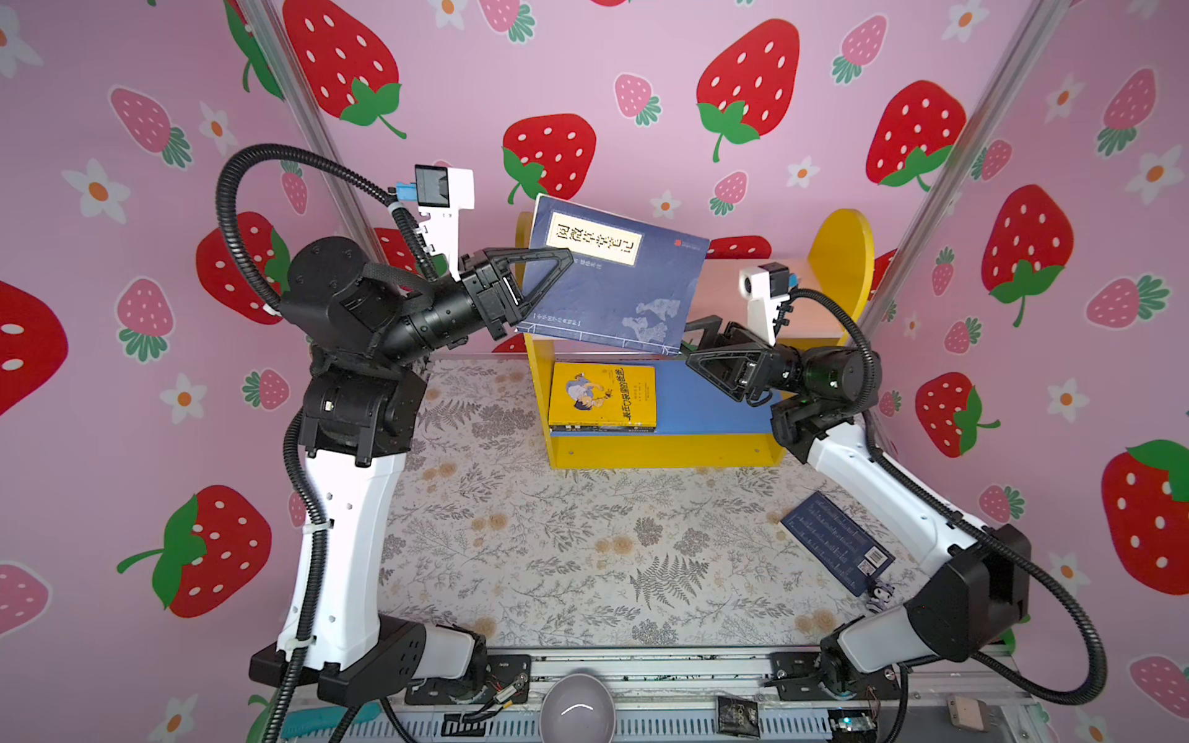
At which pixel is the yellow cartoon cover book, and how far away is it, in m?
(585, 398), 0.908 m
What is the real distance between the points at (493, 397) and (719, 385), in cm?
78.2
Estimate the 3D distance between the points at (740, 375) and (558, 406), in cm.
47.1
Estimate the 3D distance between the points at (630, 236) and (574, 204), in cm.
6.3
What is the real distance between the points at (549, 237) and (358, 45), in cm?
64.8
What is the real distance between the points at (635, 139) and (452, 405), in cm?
73.1
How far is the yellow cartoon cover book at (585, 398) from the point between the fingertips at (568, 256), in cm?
48.7
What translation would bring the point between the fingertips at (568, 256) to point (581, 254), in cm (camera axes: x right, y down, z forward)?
1.3, -0.2, 0.0
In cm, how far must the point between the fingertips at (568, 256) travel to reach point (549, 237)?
2.6
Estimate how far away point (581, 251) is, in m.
0.44
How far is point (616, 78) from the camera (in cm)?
79.1
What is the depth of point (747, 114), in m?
0.83
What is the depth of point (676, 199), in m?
0.95
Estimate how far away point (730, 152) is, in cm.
87.8
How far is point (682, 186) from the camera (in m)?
0.93
